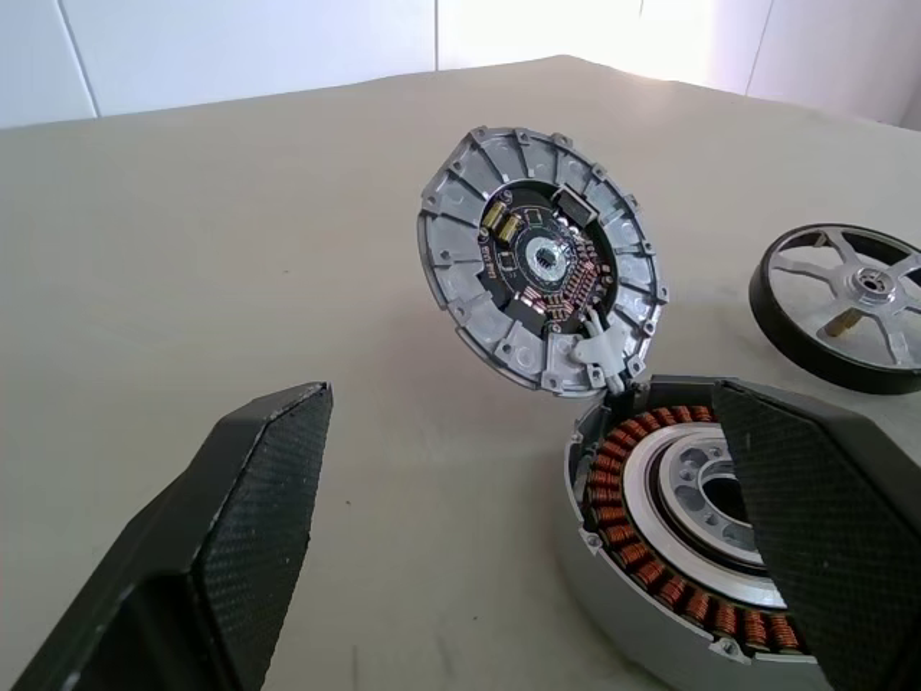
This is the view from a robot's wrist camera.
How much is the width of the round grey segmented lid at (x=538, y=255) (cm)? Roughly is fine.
8 centimeters
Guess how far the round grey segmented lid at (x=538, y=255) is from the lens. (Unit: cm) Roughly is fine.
16 centimeters
